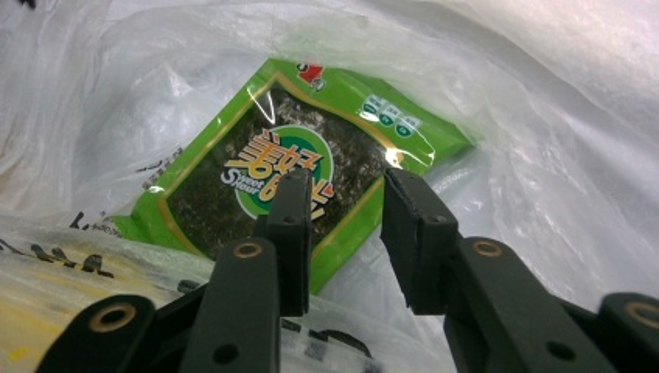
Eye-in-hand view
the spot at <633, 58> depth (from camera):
0.155 m.
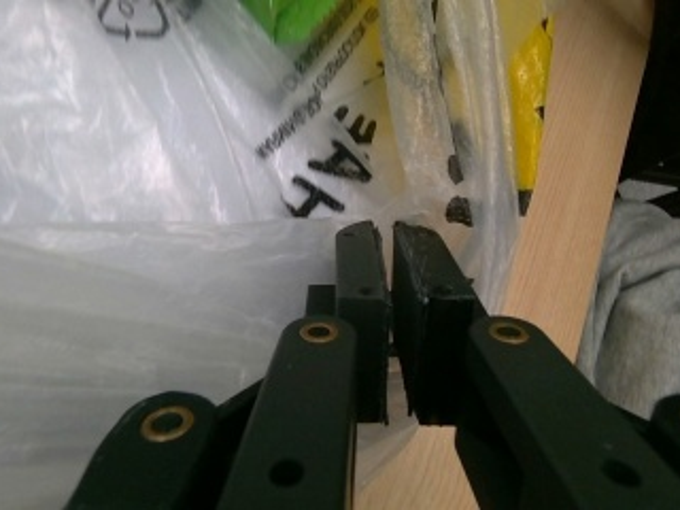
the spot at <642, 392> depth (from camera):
0.186 m.
